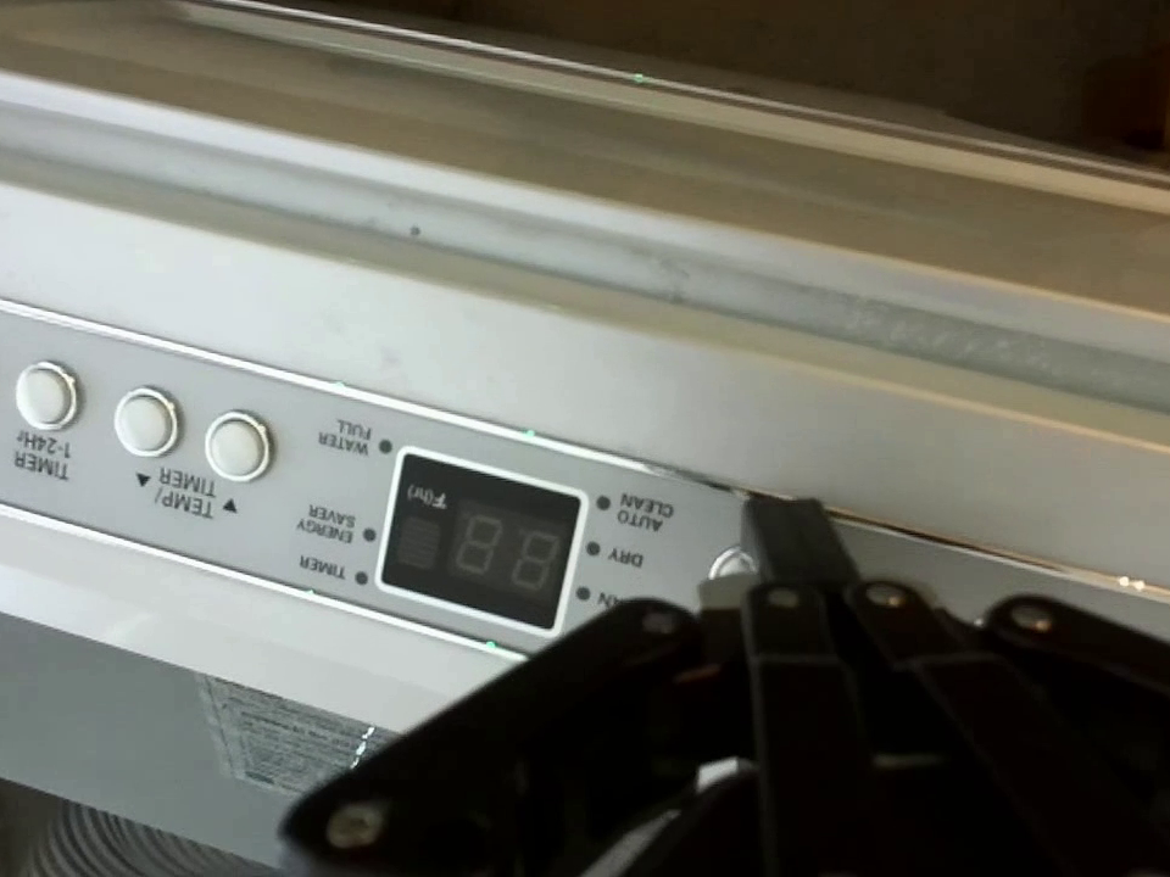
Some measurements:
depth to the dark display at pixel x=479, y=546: 7.5 inches
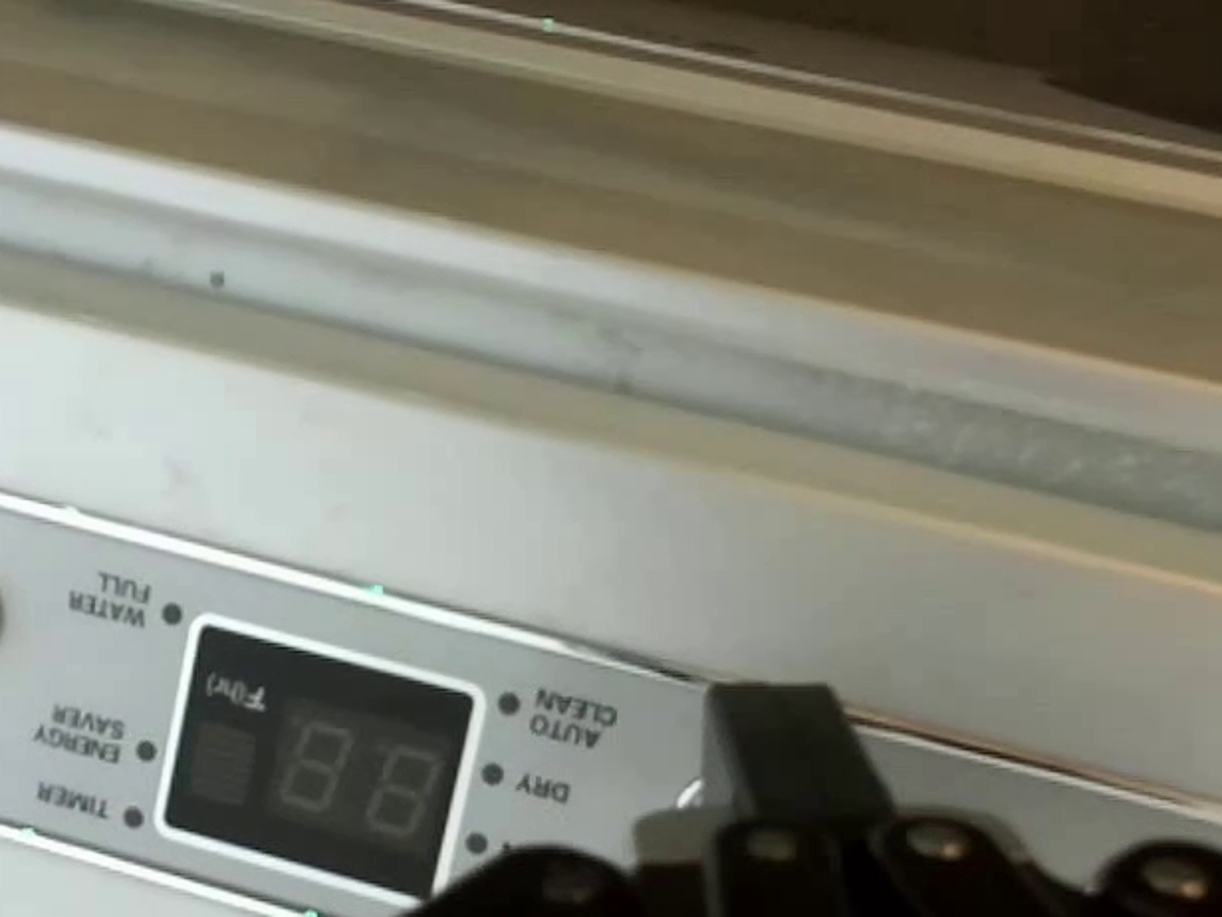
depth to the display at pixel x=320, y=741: 7.9 inches
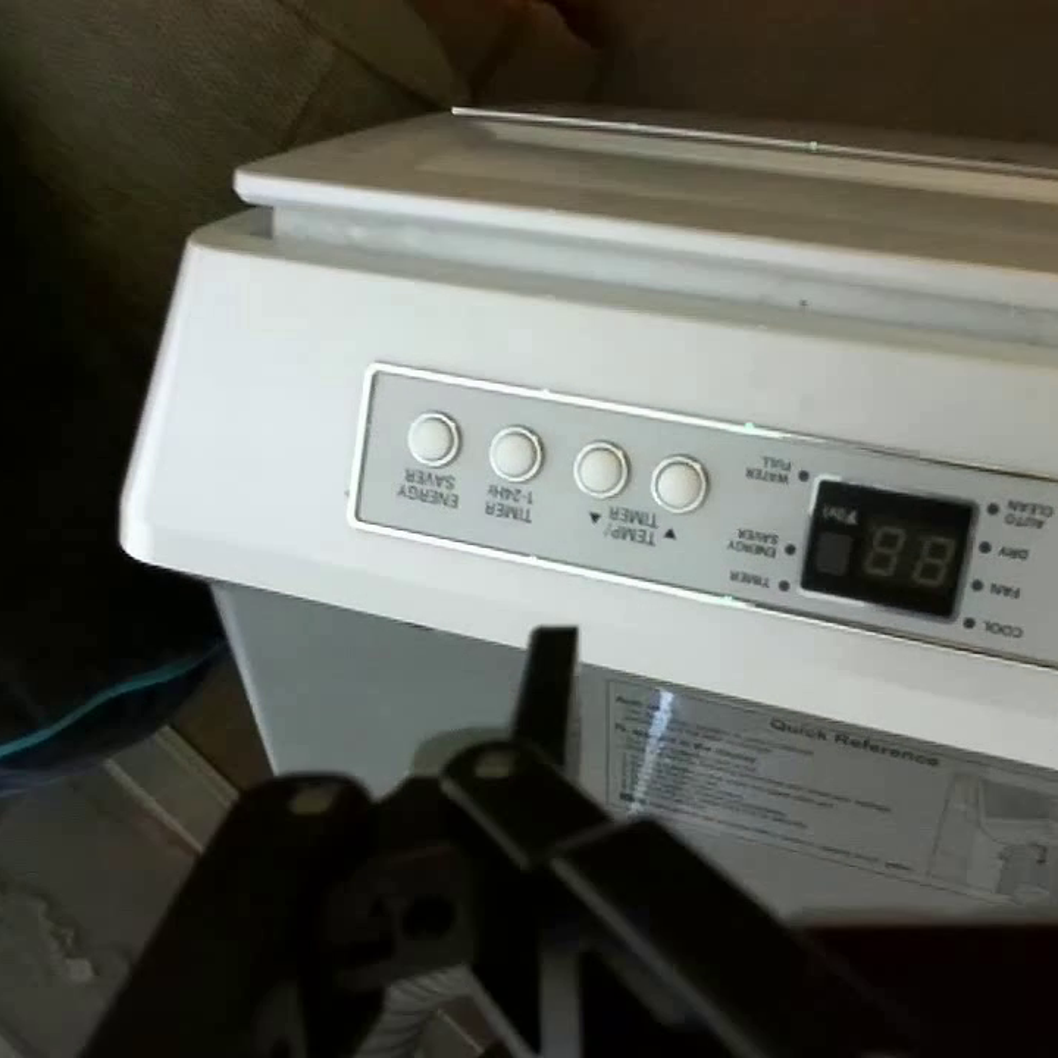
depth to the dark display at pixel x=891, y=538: 11.2 inches
